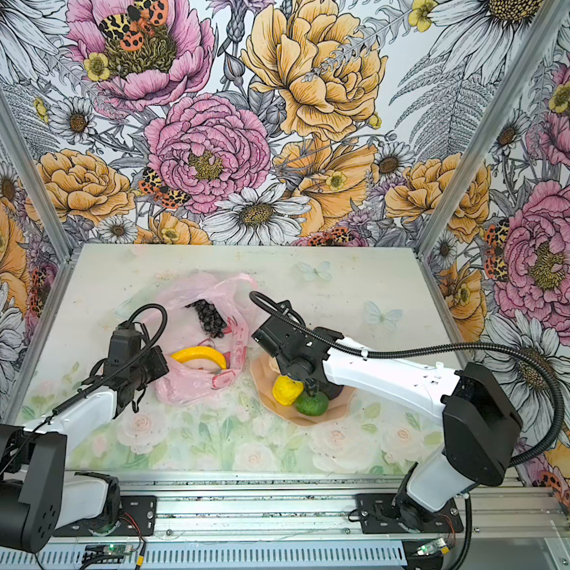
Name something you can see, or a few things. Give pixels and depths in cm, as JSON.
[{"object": "dark fake grapes", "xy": [213, 323], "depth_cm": 102.0}]
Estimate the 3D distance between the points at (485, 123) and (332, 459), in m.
0.895
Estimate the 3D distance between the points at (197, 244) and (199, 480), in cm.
72.2
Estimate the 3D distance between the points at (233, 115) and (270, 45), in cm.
17.4
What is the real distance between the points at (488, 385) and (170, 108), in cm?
86.3
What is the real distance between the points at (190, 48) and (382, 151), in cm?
56.0
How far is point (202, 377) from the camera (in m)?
0.889
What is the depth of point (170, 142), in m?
0.990
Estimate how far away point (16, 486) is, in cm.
44.0
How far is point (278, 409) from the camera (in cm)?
87.5
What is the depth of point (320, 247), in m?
1.280
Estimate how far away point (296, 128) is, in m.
0.965
